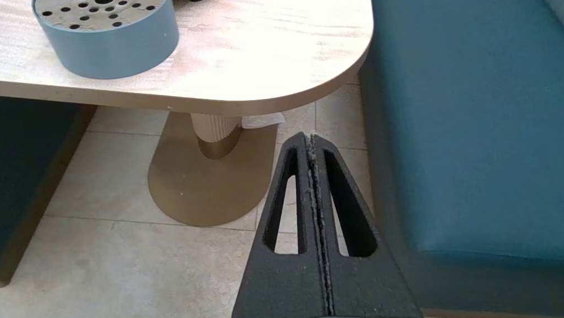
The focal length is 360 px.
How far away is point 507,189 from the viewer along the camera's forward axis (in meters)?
0.629

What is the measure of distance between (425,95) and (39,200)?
3.382 ft

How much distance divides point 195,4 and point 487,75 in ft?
2.268

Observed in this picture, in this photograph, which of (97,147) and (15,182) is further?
(97,147)

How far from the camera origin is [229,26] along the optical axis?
38.0 centimetres

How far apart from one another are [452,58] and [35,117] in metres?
1.052

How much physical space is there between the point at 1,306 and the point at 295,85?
99.9 cm

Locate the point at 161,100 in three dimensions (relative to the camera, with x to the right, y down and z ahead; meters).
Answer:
(-0.109, -0.052, 0.319)

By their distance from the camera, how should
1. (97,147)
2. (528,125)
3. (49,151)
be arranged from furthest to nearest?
(97,147)
(49,151)
(528,125)

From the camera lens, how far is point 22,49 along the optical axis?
0.344m

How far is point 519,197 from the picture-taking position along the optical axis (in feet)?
2.041

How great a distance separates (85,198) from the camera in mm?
1047

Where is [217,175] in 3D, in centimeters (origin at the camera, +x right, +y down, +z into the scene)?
(-20.3, 5.3, 110.6)

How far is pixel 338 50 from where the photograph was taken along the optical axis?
14.25 inches

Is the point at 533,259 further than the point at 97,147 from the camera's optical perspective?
No

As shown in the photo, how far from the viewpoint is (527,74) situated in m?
0.813

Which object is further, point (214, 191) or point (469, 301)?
point (214, 191)

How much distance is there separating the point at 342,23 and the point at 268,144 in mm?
803

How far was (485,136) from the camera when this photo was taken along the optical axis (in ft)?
2.294

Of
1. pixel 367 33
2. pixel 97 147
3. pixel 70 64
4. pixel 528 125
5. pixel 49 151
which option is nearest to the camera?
pixel 70 64

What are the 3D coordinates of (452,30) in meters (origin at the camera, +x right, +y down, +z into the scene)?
(0.430, -0.325, 0.906)

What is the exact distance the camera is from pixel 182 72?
0.334 meters

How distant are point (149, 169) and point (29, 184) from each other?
320mm
